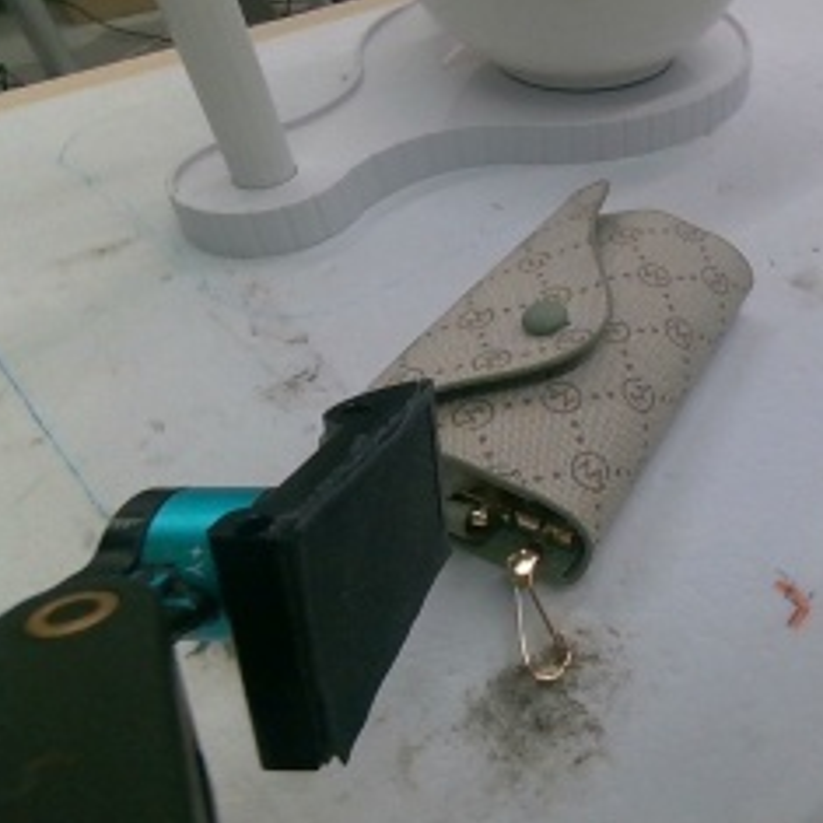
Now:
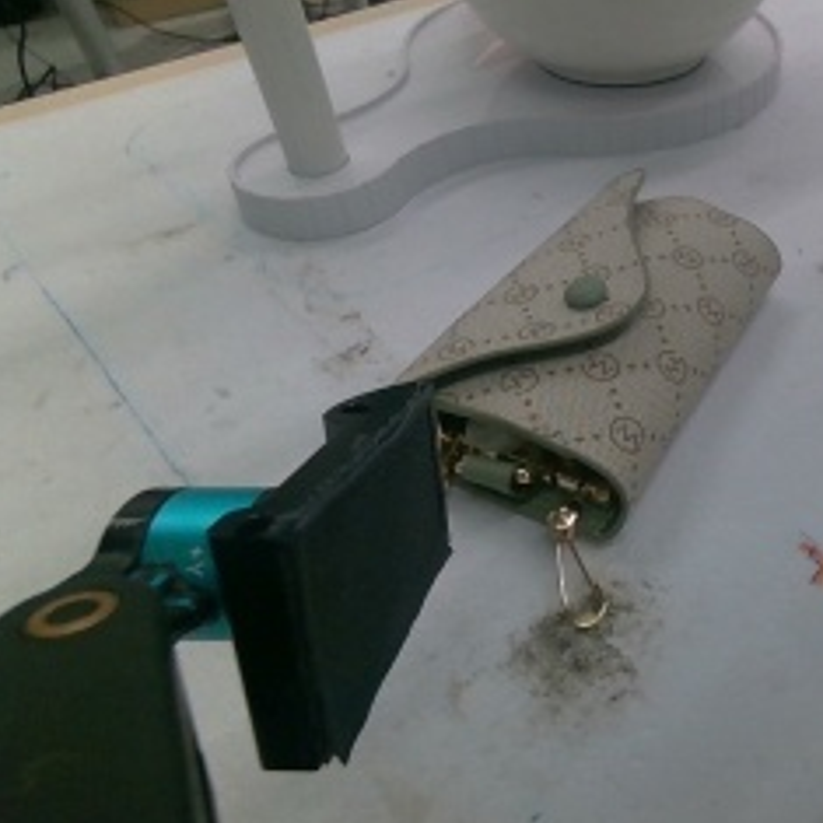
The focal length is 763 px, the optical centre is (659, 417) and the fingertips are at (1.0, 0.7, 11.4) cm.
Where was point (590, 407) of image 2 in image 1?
[550, 442]
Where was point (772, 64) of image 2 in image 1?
[741, 67]
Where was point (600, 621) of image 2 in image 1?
[564, 674]
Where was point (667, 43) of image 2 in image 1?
[633, 45]
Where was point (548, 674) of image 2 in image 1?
[506, 735]
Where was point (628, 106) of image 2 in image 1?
[593, 111]
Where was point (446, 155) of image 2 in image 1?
[402, 165]
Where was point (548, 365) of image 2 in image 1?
[504, 397]
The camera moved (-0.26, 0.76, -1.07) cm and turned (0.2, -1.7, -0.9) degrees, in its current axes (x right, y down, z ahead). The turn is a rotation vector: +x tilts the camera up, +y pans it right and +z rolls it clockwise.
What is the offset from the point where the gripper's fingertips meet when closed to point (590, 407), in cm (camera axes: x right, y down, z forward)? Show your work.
Same point in image 1: (550, 442)
Lens distortion: small
Corrected for the turn = (550, 442) rotated by (-0.2, 1.7, 0.9) degrees = (573, 443)
Disparity in y = 443 - 407 = 36 px
Pixels from centre = 443 - 417 = 26 px
Depth = (focal length * move down - pixels from centre * move ahead) / disparity = (763 * 0.76 - 26 * (-1.07)) / 36 = (579.88 - (-27.82)) / 36 = 607.7 / 36 = 16.9 cm
Right of the camera = (x - centre x) * depth / focal length = (590 - 659) * 16.9 / 763 = -1.5 cm
Down from the camera = (y - centre y) * depth / focal length = (407 - 417) * 16.9 / 763 = -0.2 cm
Offset = (right, down, depth) - fingertips = (-1.5, -0.2, 16.9) - (1.0, 0.7, 11.4) = (-2.5, -0.9, 5.5) cm
Between the fingers? no
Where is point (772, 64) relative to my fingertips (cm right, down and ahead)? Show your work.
Same point in image 1: (741, 67)
Lens distortion: small
Corrected for the turn = (741, 67) rotated by (-0.2, 1.7, 0.9) degrees = (769, 70)
Disparity in y = 70 - 64 = 6 px, too small to triangulate
Depth by eye ~ 32.6 cm
Right of the camera = (x - centre x) * depth / focal length = (772 - 659) * 32.6 / 763 = 4.8 cm
Down from the camera = (y - centre y) * depth / focal length = (64 - 417) * 32.6 / 763 = -15.1 cm
Offset = (right, down, depth) - fingertips = (4.8, -15.1, 32.6) - (1.0, 0.7, 11.4) = (3.8, -15.8, 21.2) cm
Between the fingers? no
